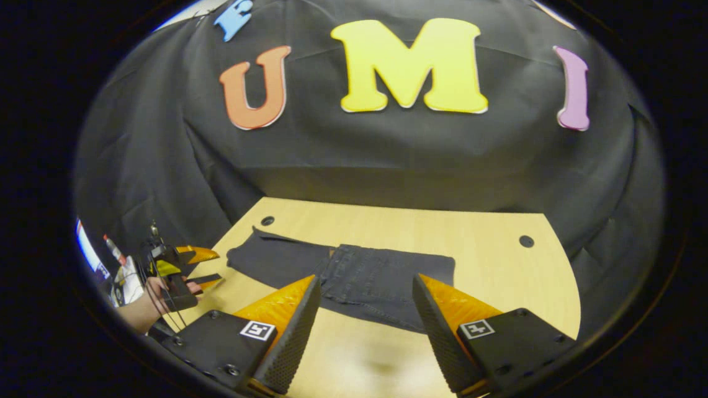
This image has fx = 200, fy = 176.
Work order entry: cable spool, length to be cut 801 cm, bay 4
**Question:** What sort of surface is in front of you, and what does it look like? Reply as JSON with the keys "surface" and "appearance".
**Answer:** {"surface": "table", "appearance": "light wood"}

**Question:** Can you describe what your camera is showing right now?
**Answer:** A fisheye view shows my two gripper jaws in front of a dark garment on a table, with a second gripper held by a hand on the left and big colourful letters on a dark cloth behind.

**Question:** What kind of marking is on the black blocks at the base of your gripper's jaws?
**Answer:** Each block has a small square black-and-white marker on it.

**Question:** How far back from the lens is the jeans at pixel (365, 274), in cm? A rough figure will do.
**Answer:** 40

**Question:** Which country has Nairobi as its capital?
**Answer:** Kenya

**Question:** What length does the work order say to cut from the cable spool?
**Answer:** The work order says to cut 801 cm.

